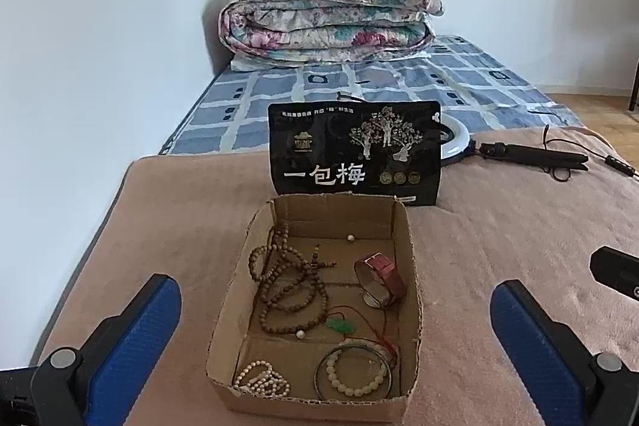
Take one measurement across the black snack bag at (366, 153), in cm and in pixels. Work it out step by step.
Actual size ≈ 23.5 cm
Edges: (270, 153), (440, 153)
Apparent size = 440 - 270 = 170 px
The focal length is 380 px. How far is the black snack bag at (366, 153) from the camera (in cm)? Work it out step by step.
Depth = focal length × actual size / apparent size = 380 × 23.5 / 170 = 52.5 cm
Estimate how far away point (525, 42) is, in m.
1.69
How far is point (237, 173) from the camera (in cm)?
62.9
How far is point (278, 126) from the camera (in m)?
0.51
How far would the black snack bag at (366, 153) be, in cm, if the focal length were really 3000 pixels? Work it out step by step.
Depth = focal length × actual size / apparent size = 3000 × 23.5 / 170 = 414.7 cm
